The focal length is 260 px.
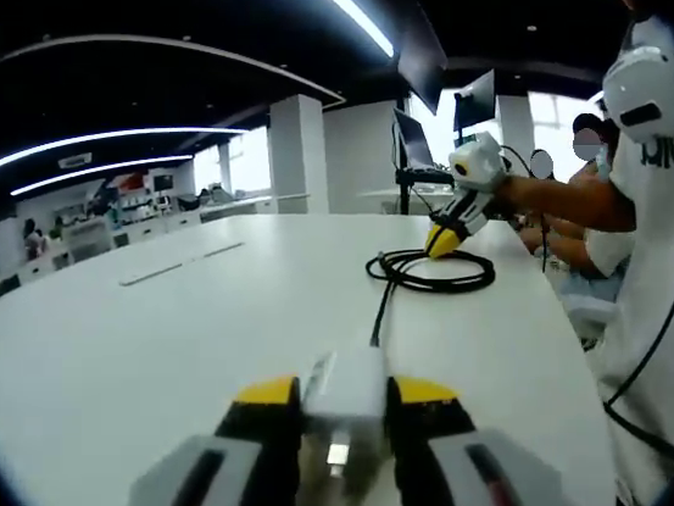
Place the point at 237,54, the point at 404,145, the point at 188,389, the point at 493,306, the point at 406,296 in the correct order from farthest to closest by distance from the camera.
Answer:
the point at 237,54, the point at 404,145, the point at 406,296, the point at 493,306, the point at 188,389

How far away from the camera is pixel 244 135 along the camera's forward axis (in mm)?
5702

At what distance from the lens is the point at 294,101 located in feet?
13.403

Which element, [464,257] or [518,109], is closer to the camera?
[464,257]

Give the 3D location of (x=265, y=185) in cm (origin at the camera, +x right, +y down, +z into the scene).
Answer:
(-168.9, -157.8, 573.9)

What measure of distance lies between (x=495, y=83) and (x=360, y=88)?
3879mm

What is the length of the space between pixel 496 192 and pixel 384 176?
5.081 m

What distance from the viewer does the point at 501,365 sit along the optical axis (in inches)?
5.40

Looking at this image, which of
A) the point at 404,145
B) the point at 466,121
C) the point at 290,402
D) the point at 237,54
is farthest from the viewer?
the point at 237,54

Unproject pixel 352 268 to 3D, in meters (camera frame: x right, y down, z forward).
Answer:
(0.022, 0.022, 0.354)

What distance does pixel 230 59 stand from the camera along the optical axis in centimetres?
248.1

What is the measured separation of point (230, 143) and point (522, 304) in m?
7.097

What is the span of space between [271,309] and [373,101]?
18.636ft

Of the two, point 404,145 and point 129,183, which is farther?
point 129,183

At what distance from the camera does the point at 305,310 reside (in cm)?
24.8

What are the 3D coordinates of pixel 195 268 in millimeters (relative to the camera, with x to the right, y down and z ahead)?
(-252, 27, 408)

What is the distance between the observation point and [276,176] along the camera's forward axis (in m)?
4.714

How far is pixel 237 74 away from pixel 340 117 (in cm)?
278.0

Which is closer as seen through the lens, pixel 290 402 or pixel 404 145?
pixel 290 402

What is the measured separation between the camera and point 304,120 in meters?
4.203

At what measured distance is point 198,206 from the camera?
3.099 metres

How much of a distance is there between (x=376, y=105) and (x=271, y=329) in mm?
5661

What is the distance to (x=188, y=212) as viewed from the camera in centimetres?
254.7
